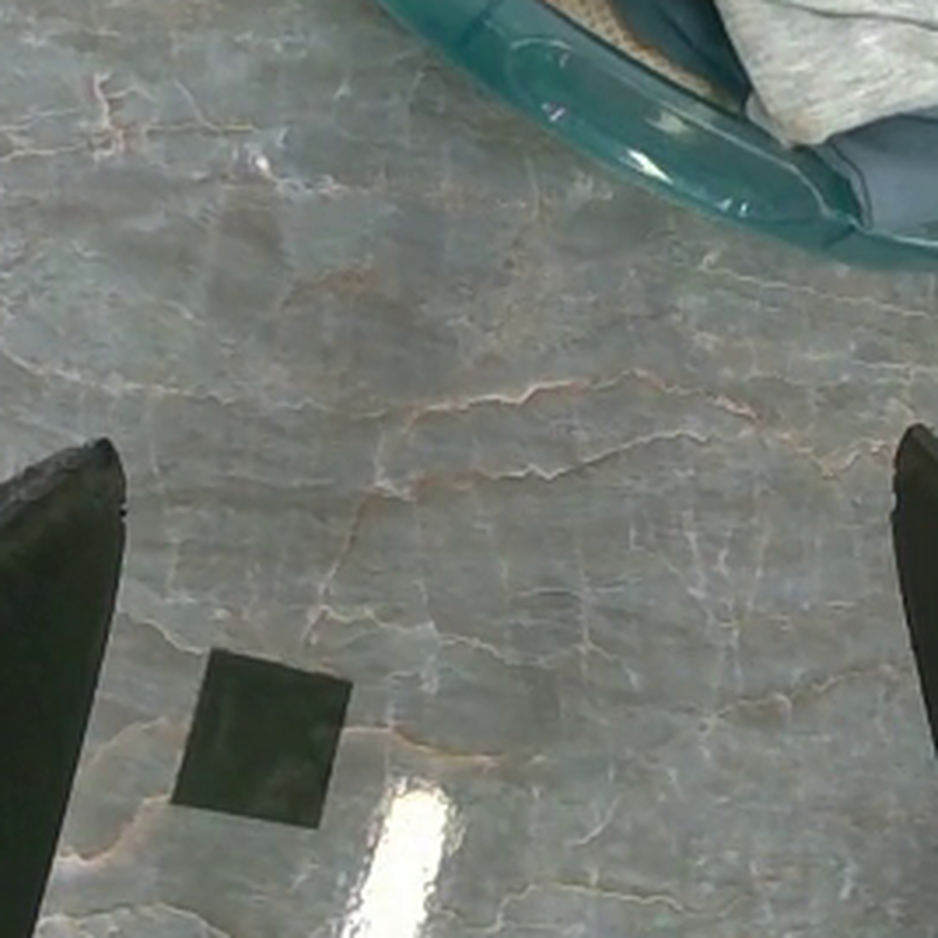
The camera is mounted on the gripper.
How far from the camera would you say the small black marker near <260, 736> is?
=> About 338 mm from the camera.
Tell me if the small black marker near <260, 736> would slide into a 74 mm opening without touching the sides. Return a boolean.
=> true
